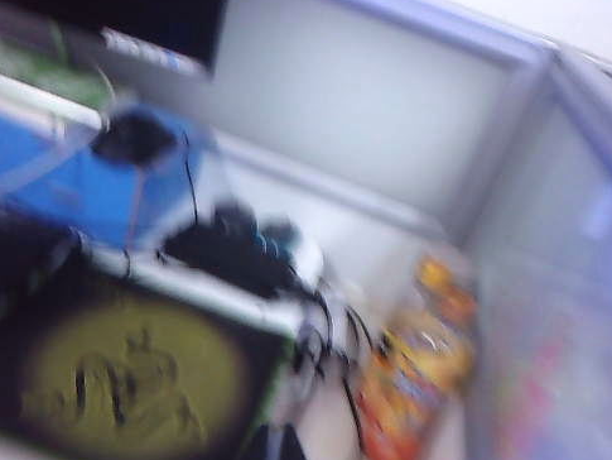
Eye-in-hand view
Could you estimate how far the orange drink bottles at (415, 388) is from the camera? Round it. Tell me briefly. Measured from the camera, the orange drink bottles at (415, 388) is 59 centimeters away.
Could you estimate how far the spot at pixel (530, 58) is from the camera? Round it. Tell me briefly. Measured from the camera, the spot at pixel (530, 58) is 74 centimeters away.
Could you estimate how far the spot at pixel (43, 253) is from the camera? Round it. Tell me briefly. Measured from the camera, the spot at pixel (43, 253) is 66 centimeters away.
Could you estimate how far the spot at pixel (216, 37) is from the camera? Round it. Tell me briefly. Measured from the camera, the spot at pixel (216, 37) is 71 centimeters away.
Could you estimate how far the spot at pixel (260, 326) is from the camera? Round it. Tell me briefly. Measured from the camera, the spot at pixel (260, 326) is 70 centimeters away.
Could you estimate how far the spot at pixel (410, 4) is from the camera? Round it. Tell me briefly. Measured from the camera, the spot at pixel (410, 4) is 75 centimeters away.
